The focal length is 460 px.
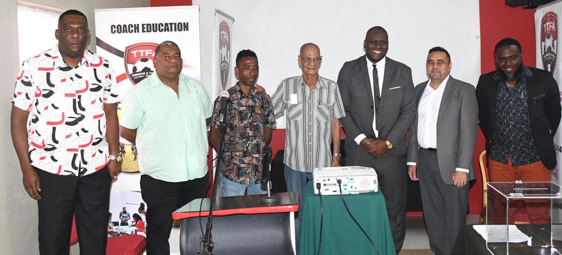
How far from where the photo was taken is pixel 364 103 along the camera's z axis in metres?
3.69

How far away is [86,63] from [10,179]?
0.93m

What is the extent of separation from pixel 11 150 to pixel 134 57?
53.8 inches

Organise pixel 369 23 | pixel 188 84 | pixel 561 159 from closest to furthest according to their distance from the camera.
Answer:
1. pixel 188 84
2. pixel 561 159
3. pixel 369 23

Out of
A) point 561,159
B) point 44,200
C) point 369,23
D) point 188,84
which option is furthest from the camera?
point 369,23

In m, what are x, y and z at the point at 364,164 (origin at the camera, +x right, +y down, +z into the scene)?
(0.67, 0.29, 3.67)

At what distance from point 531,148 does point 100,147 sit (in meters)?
3.18

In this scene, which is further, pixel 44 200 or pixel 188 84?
pixel 188 84

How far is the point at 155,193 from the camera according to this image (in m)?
3.12

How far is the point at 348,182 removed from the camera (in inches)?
109

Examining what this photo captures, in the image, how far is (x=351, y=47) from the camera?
5.36 meters

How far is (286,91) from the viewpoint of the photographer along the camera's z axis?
373cm

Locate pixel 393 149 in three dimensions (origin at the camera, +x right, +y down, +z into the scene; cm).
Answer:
(91, 18, 365)

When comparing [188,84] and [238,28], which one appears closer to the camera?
[188,84]

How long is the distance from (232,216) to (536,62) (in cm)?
410

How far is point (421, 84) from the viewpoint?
3951mm

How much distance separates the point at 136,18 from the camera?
13.2ft

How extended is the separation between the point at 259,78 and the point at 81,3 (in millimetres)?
2138

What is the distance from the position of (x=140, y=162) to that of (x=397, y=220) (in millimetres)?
2047

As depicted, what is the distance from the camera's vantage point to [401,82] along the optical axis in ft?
12.1

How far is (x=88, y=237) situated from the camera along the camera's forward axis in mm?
2891

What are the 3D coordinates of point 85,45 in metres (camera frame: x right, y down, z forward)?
(-1.22, -0.51, 2.84)

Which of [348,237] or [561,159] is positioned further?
[561,159]
